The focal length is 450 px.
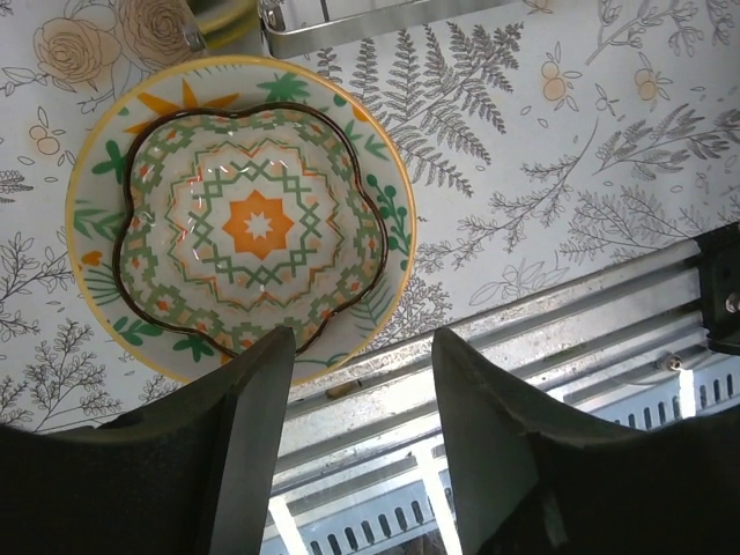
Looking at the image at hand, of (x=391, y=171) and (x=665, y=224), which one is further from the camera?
(x=665, y=224)

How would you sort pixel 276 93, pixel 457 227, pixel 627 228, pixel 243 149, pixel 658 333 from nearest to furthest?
pixel 276 93, pixel 243 149, pixel 457 227, pixel 627 228, pixel 658 333

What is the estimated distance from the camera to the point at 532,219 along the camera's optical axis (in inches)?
10.03

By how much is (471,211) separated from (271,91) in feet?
0.42

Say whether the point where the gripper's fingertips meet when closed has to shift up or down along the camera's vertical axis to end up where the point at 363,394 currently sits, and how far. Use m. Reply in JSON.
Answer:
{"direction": "down", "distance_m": 0.045}

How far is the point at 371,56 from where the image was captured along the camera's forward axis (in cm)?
21.9

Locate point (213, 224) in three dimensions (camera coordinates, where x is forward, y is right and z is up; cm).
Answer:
(19.3, -6.8, 2.6)

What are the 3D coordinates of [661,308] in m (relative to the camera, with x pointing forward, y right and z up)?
(0.285, 0.186, -0.015)

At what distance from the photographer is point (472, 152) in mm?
240

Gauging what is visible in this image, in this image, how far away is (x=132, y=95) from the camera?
0.467 ft

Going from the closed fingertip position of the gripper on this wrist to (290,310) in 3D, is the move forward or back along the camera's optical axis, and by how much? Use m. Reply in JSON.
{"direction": "forward", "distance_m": 0.049}

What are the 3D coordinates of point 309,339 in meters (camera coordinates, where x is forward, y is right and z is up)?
(0.183, -0.026, -0.022)

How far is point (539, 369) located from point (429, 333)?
7.7 centimetres

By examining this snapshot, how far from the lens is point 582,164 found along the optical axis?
25.3 centimetres

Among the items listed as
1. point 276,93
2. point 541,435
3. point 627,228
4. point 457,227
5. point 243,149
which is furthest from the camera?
point 627,228

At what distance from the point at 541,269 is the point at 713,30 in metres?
0.16

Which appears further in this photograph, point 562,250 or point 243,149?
point 562,250

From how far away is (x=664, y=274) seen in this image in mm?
281

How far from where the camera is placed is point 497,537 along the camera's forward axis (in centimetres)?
8.2

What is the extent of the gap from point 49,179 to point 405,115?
6.77 inches

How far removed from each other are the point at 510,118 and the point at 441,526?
0.829 feet

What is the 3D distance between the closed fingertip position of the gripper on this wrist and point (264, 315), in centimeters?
6.6

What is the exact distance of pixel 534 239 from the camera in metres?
0.26

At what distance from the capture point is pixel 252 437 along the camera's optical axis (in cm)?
10.3

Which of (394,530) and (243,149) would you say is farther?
(394,530)

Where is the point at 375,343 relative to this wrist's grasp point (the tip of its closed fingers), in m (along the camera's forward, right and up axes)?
(0.104, 0.005, -0.015)

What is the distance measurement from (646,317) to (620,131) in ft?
0.39
